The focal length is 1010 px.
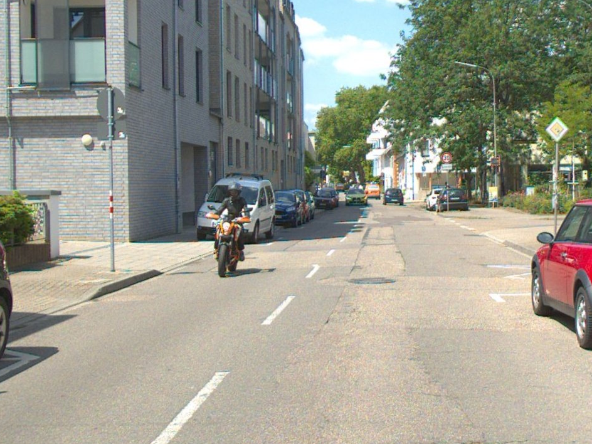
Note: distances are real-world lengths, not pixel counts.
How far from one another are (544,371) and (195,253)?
715 inches

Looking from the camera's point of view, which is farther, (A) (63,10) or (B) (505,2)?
(B) (505,2)

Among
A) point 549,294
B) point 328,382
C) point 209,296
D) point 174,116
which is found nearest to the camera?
point 328,382

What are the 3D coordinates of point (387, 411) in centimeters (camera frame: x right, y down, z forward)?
(64, 126, 705)

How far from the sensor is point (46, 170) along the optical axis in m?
28.0

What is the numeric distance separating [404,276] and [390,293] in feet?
8.63

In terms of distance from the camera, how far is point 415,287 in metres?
15.6

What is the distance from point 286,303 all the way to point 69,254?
1093 cm

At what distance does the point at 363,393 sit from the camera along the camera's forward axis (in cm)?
758

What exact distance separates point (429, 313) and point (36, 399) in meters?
5.70

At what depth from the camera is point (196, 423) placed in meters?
6.86

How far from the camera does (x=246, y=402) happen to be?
7.62 m

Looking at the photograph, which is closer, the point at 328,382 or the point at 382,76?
the point at 328,382

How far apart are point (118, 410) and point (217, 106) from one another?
37035 mm

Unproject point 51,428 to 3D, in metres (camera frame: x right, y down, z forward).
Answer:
(-1.68, 1.35, 7.17)

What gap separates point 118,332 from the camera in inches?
469

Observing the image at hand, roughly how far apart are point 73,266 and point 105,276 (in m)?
2.48

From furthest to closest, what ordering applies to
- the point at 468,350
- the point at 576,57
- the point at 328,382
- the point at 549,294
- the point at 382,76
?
the point at 382,76 > the point at 576,57 > the point at 549,294 > the point at 468,350 > the point at 328,382

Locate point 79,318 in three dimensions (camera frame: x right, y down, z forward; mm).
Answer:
(-2804, 1194, 13472)

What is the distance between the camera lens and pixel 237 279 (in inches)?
723

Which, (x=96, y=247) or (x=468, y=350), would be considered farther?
(x=96, y=247)

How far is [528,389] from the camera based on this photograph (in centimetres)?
781

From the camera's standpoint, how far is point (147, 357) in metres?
9.98
